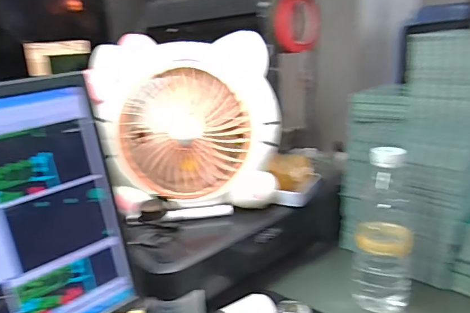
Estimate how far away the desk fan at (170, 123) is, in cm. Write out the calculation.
Edge pixels: (94, 117), (281, 117)
Real size ≈ 27.2 cm
Apparent size = 281 - 94 = 187 px
Focal length ≈ 420 px
Depth = focal length · real size / apparent size = 420 · 27.2 / 187 = 61.1 cm
